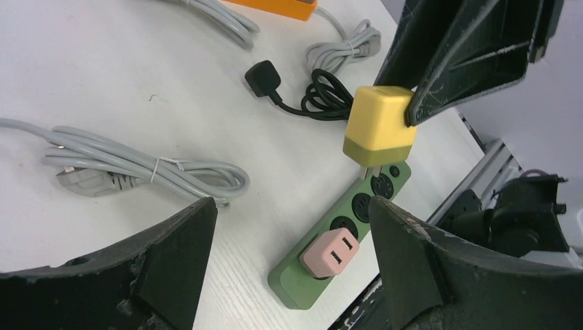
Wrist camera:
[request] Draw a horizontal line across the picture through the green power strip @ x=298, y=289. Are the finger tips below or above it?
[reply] Above
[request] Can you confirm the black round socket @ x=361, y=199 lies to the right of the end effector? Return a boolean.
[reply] True
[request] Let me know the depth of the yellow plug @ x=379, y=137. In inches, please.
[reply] 6.7
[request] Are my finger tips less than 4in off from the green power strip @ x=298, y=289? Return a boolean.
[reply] False
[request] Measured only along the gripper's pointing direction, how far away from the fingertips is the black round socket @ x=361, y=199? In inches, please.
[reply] 4.5
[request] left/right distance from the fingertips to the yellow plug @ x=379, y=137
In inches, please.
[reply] 2.0 to the right
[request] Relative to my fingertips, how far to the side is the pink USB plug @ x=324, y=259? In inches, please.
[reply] 1.0 to the right
